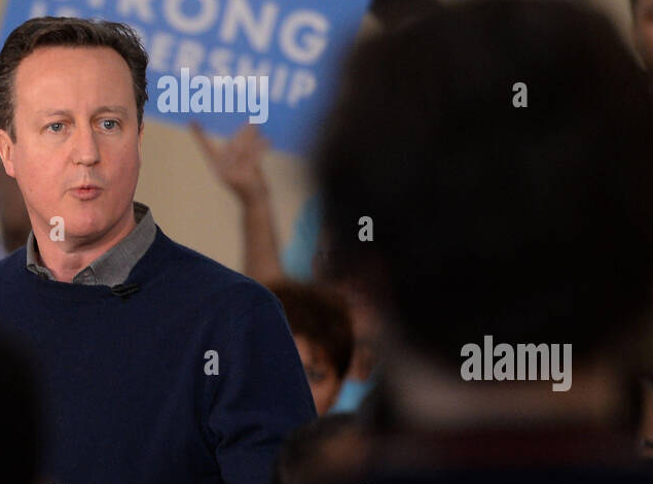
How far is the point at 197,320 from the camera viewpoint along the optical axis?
7.04ft

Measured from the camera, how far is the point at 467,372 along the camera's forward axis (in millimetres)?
905

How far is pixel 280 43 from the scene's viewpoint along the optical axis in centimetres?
296

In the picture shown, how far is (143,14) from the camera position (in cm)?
295

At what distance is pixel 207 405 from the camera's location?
2.07m

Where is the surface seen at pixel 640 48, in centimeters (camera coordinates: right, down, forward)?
(58, -36, 285)

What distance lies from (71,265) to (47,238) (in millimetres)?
59

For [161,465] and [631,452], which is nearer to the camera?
[631,452]

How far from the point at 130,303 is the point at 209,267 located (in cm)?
13

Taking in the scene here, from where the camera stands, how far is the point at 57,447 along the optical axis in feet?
7.27

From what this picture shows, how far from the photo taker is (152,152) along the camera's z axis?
9.90ft

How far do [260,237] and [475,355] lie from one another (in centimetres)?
204

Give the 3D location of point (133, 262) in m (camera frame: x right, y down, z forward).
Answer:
(-0.28, 0.03, 2.18)

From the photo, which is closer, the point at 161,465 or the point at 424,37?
the point at 424,37

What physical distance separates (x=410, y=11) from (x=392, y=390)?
2116mm

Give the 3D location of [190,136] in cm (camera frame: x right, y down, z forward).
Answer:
(-27, -21, 300)

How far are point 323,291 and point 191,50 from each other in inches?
21.3

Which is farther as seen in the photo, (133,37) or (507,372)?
(133,37)

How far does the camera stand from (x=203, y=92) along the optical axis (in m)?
2.96

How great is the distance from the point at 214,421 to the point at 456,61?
1241 mm

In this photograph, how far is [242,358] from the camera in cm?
208
